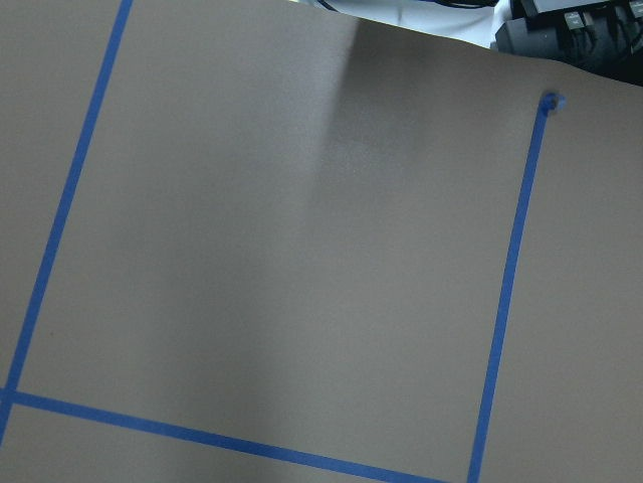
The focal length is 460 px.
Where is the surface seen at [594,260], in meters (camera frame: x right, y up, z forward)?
(0.250, -0.018, 0.427)

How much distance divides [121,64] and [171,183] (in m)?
0.120

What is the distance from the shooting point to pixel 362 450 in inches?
15.68

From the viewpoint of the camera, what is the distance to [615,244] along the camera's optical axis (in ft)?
1.410

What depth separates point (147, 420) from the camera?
39.2cm

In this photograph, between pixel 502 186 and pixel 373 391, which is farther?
pixel 502 186

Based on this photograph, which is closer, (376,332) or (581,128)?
(376,332)

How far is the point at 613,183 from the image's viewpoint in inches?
17.16

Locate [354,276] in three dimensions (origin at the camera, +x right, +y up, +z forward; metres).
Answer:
(0.028, -0.032, 0.414)

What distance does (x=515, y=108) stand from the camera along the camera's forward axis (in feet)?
1.439

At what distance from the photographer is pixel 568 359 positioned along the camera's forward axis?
0.416 m

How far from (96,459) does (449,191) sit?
15.05 inches

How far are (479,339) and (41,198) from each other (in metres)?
0.406

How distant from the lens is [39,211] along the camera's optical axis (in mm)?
405

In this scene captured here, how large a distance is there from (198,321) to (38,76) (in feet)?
0.866

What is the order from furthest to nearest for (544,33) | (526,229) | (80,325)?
(544,33) > (526,229) > (80,325)

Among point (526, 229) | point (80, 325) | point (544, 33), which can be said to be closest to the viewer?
point (80, 325)

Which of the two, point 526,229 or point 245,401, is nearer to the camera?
point 245,401

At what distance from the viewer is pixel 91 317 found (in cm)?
39.8

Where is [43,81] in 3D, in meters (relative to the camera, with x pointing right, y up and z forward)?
(-0.252, 0.143, 0.418)

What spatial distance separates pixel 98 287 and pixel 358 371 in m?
0.236

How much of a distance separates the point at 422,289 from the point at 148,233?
24.8 cm

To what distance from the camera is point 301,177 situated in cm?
42.1
